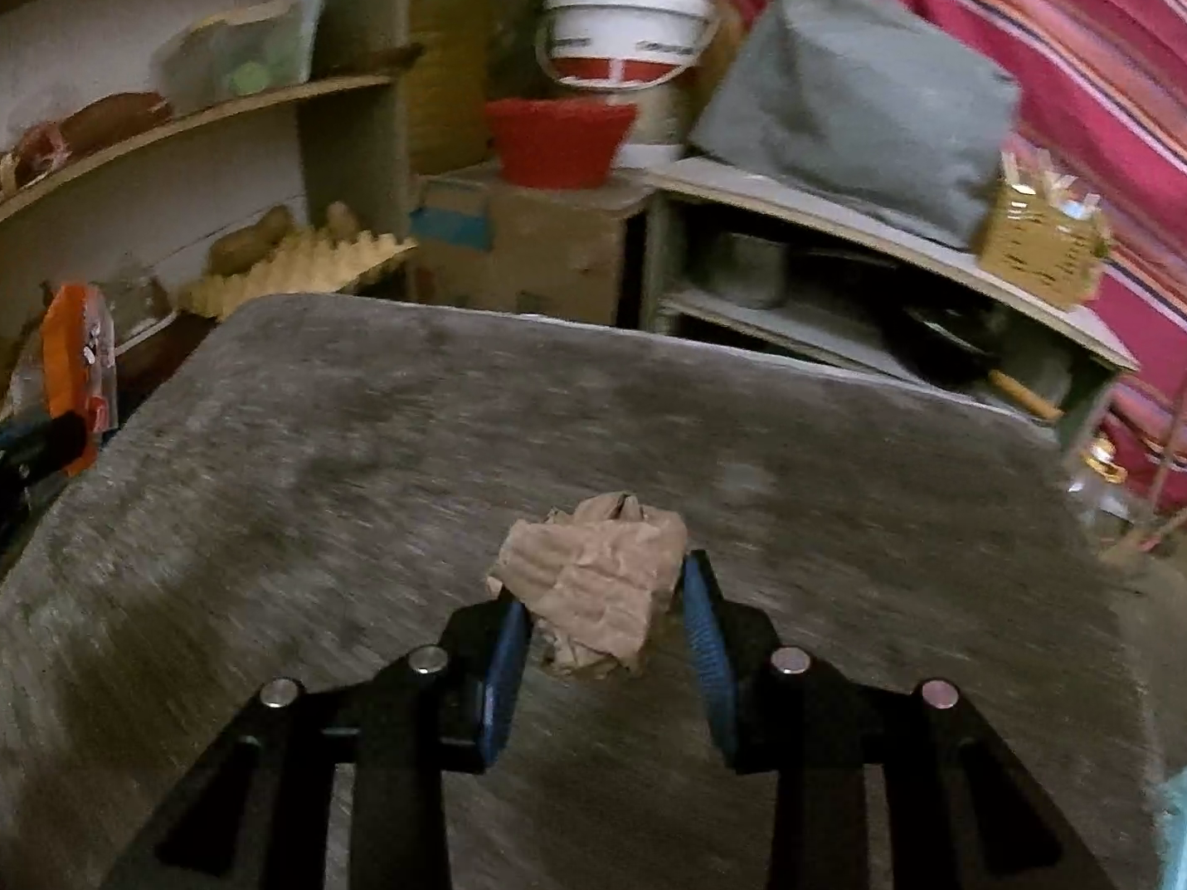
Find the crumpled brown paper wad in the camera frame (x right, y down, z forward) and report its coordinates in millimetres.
(-2, 33, 108)

